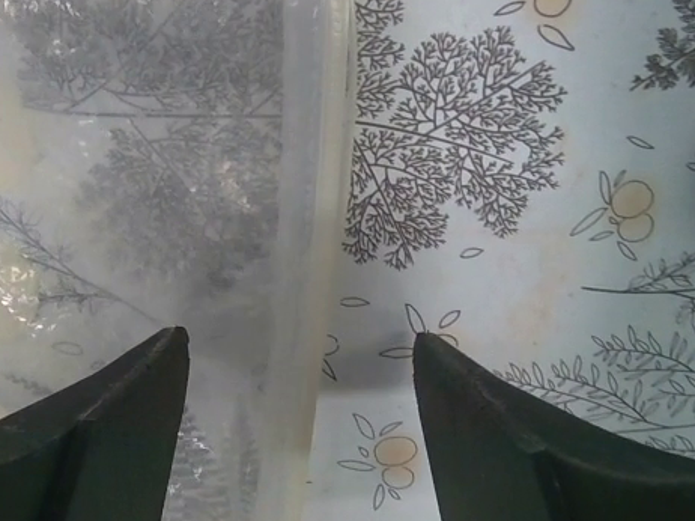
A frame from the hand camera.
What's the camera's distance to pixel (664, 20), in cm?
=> About 13.7 cm from the camera.
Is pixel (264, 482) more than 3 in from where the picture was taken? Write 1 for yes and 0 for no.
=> 1
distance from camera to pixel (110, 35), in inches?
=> Depth: 5.2 in.
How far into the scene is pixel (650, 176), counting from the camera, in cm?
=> Around 15.0 cm.
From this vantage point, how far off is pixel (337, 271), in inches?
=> Roughly 6.1 in.
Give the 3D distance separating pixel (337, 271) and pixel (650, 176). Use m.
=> They're about 0.080 m apart.
